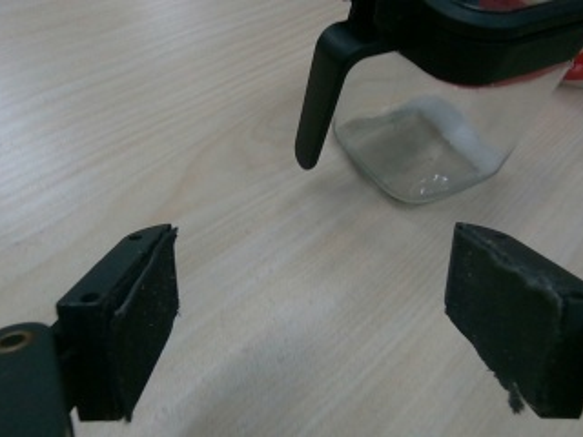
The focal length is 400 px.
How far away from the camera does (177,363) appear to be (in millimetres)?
138

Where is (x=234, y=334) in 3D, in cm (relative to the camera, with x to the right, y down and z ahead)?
(-2.1, 4.3, 14.6)

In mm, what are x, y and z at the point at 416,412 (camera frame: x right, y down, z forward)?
(42, 66, 134)

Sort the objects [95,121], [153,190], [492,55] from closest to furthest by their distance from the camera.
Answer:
1. [492,55]
2. [153,190]
3. [95,121]

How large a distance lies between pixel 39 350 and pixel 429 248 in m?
0.15

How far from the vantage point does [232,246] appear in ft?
0.55

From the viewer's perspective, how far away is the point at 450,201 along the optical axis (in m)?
0.19

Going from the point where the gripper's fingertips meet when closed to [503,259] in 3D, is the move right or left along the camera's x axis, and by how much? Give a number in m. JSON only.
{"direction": "right", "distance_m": 0.037}

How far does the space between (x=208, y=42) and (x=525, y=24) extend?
8.11 inches

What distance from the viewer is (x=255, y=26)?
28.8 cm

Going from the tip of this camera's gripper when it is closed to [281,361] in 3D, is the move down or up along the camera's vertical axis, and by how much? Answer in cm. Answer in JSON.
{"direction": "down", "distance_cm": 4.4}

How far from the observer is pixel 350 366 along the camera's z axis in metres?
0.14

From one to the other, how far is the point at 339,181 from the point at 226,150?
61 millimetres

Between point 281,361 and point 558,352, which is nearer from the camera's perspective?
point 558,352

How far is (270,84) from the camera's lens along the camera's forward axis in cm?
24.2

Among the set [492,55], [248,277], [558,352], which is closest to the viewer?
[558,352]

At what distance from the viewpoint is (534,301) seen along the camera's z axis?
7.2 cm

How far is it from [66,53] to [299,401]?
256mm

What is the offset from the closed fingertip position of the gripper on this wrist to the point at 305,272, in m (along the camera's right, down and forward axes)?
(-0.001, 0.015, 0.050)

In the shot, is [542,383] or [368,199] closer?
[542,383]

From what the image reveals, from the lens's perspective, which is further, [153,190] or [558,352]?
[153,190]

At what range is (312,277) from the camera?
0.16m

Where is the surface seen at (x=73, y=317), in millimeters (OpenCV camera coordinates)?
(-37, 17, 65)

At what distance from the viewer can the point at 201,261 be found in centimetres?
16.4

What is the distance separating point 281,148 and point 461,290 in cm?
13.3

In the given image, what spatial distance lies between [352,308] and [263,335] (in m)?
0.04

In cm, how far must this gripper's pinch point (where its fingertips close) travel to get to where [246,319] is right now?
5.3
